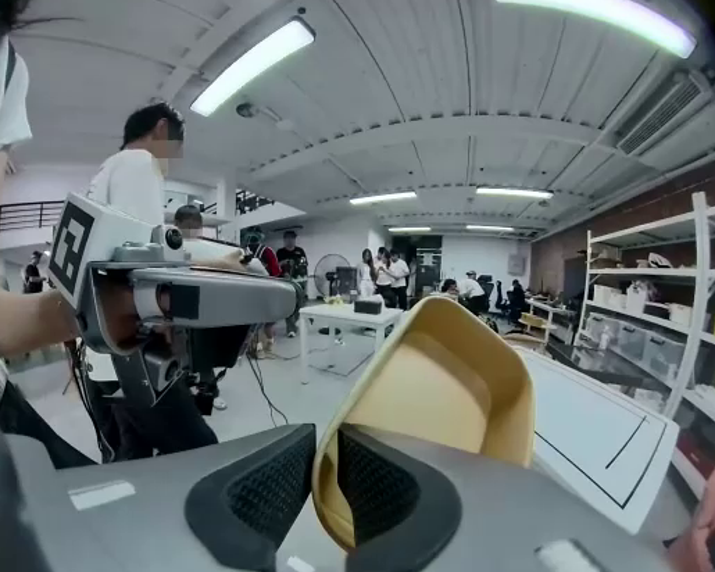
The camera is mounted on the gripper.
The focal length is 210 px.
The surface at (133, 278) sits 0.09 m from the camera.
A straight line from the surface at (388, 146) to the surface at (482, 163) would be 1.54 m long.
Of the surface at (482, 163) and the surface at (193, 153), the one with the larger depth is the surface at (482, 163).
By my estimate, the surface at (388, 146) is 2.86 m from the camera.
